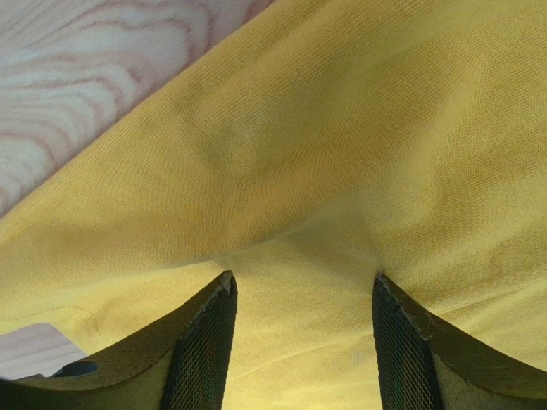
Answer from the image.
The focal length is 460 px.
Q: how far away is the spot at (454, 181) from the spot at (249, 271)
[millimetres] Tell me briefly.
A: distance from the spot at (249, 271) to the spot at (454, 181) is roughly 70 millimetres
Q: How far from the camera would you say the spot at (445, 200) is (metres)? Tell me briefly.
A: The spot at (445, 200) has a depth from the camera of 0.116 metres.
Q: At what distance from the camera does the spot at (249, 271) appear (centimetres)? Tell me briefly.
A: Seen from the camera, the spot at (249, 271) lies at a depth of 14.9 centimetres.
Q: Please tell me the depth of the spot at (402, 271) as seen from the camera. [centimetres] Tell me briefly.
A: From the viewpoint of this photo, the spot at (402, 271) is 13.5 centimetres away.
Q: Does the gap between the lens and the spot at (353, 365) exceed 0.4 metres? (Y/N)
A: N
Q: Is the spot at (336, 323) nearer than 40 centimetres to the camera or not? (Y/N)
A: Y
